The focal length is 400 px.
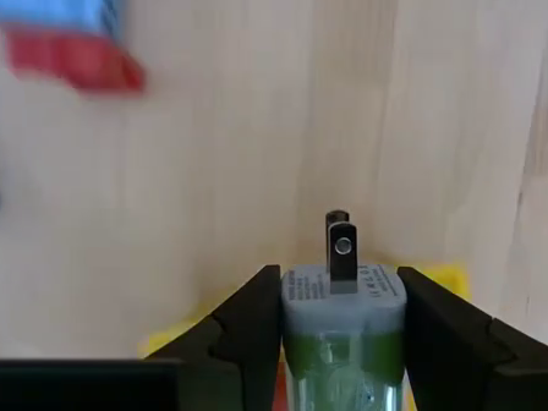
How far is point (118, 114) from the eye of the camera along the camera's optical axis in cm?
21.9

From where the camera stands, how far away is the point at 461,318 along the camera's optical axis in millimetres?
71

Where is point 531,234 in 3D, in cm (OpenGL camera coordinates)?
(16.8, -1.9, -24.6)

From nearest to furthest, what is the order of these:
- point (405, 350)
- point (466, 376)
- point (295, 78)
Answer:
point (466, 376) → point (405, 350) → point (295, 78)

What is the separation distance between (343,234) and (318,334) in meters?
0.022

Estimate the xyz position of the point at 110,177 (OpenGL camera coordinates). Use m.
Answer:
(-0.089, 0.015, -0.223)

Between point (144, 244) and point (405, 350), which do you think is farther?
point (144, 244)

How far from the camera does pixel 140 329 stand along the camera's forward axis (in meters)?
0.237

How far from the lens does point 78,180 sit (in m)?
0.222

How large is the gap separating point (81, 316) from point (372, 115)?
205mm

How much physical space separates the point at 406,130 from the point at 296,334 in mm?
181

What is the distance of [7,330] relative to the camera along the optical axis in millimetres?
231

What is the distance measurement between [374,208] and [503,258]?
0.095 m

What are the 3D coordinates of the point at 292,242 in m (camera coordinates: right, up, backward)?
(0.012, -0.022, -0.236)

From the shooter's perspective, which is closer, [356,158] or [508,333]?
[508,333]

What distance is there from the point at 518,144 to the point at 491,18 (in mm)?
77

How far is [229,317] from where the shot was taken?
7.4cm

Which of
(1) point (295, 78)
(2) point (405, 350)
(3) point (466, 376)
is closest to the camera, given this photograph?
(3) point (466, 376)

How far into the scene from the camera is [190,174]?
0.226 meters

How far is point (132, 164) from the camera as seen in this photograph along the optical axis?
0.223 meters

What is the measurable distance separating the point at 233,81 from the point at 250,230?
8.4 cm

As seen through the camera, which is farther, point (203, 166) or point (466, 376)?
point (203, 166)

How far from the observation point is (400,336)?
0.083 meters
